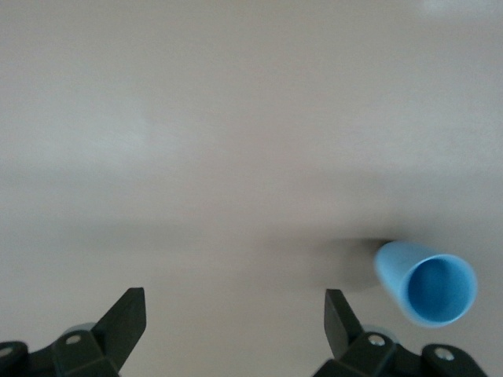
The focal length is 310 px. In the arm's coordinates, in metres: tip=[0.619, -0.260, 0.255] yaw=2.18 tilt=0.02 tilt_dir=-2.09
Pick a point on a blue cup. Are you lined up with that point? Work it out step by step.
Blue cup: pixel (432, 284)
Spot straight below the gripper: (248, 224)
Error right in the picture ~ 0.230 m
Error up in the picture ~ -0.074 m
Picture right, in the arm's axes = (cos(yaw), sin(yaw)) = (cos(2.18), sin(2.18)) = (-0.572, 0.820)
Picture up, in the arm's axes = (-sin(yaw), cos(yaw)) = (-0.820, -0.572)
Move = error right * picture right + error up * picture up = 0.230 * (-0.572, 0.820) + (-0.074) * (-0.820, -0.572) = (-0.071, 0.231) m
New position = tip + move = (0.619, -0.260) + (-0.071, 0.231) = (0.548, -0.029) m
Length of the move = sqrt((-0.071)**2 + 0.231**2) = 0.242 m
Lined up (within 0.02 m)? 0.242 >= 0.02, so no
